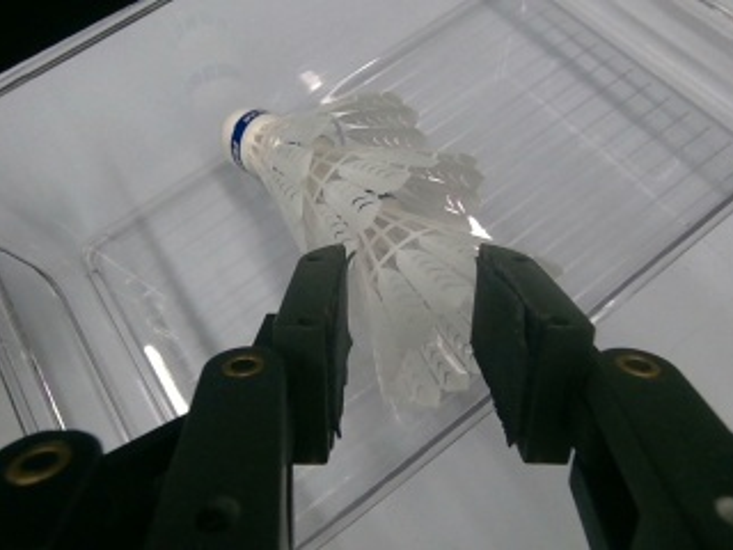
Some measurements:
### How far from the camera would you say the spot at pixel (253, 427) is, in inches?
2.4 in, roughly.

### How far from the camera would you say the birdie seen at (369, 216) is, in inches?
5.2 in, roughly.

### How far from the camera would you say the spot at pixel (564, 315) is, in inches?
3.0 in, roughly.

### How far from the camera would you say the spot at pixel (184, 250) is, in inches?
8.3 in, roughly.

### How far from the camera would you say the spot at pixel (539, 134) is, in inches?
8.3 in, roughly.

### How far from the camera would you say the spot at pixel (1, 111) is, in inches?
10.0 in, roughly.

